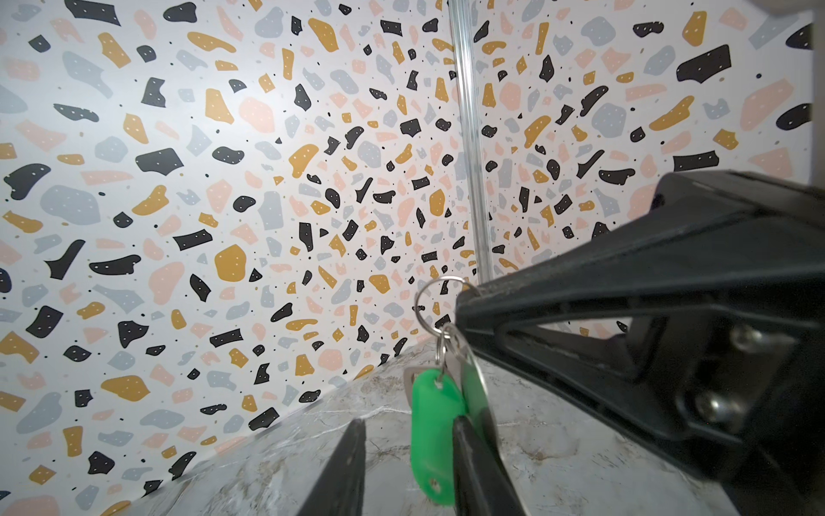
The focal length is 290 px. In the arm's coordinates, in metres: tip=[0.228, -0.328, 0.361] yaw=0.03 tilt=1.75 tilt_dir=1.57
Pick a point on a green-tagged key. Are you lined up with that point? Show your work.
Green-tagged key: pixel (433, 425)
Going straight down, the gripper lands at: (406, 450)
Gap right in the image ≈ 0.010 m
Gap up in the image ≈ 0.002 m
Image right, in the arm's axes = (cos(yaw), sin(yaw)) = (cos(0.03), sin(0.03)) = (1.000, 0.030)
Image up, in the arm's axes = (-sin(yaw), cos(yaw)) = (-0.030, 1.000)
Move = gap right × image right + gap up × image up = 0.010 × (1.000, 0.030) + 0.002 × (-0.030, 1.000) = (0.010, 0.002) m
New position = tip + move = (0.228, -0.328) + (0.010, 0.002) = (0.238, -0.326) m
Distance to move = √(0.010² + 0.002²) = 0.010 m
Lined up (within 0.02 m)? 0.010 < 0.02, so yes
